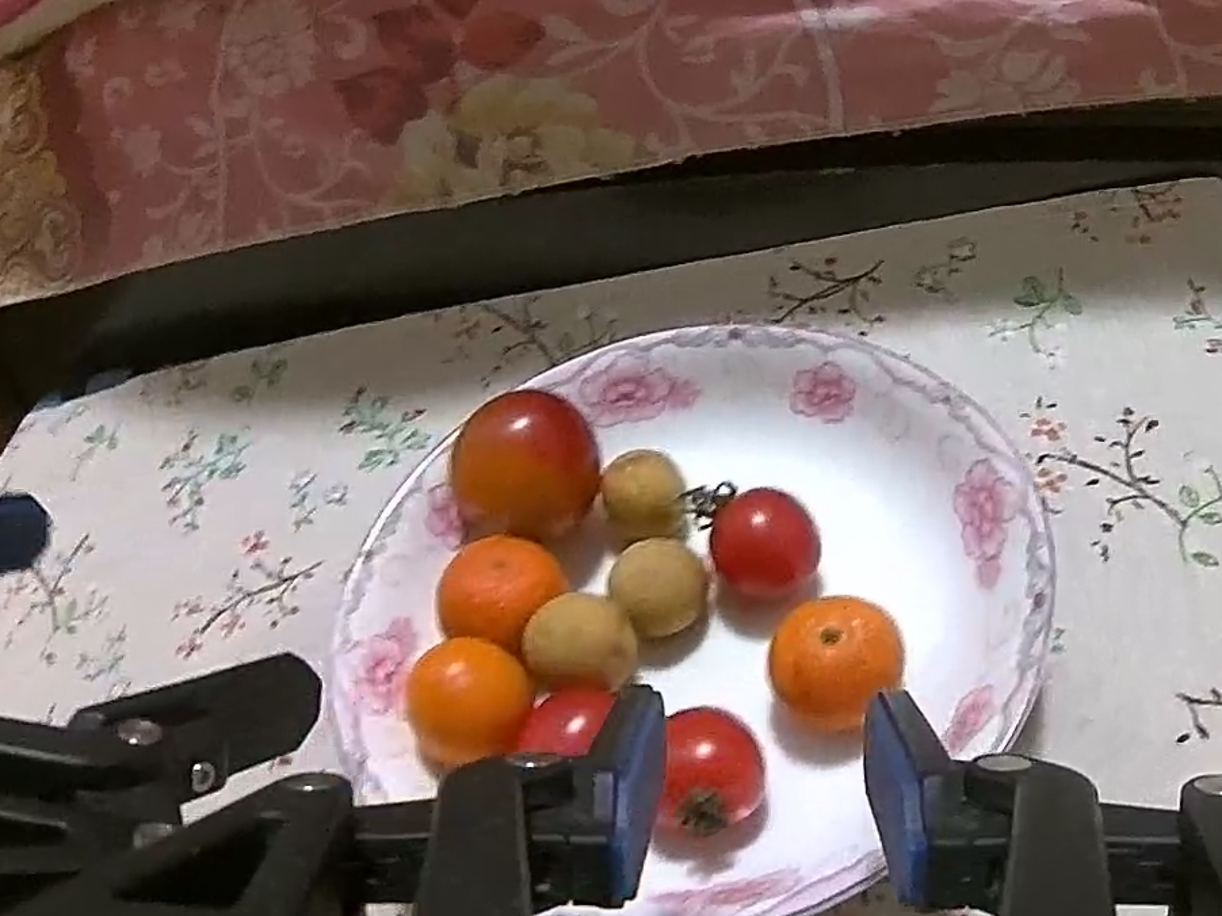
<question>If you slide a sheet of paper up over the printed photo from its bottom edge, which of the small tomato near [711, 767] or the big red tomato near [524, 465] gets hidden first?</question>
<answer>the small tomato</answer>
<question>A lid slides in horizontally and hides the big red tomato near [524, 465] only after hiding the small tomato near [711, 767]. From which side of the image does it enter: left or right?</question>
<answer>right</answer>
<question>Would pulling the big red tomato near [524, 465] toward the small tomato near [711, 767] mean dragging it to the left in the image?</question>
<answer>no</answer>
<question>If the hand sits mid-frame, which side of it, left or right, has less room to spare because of the white floral plate near [972, 435]?</question>
<answer>right</answer>
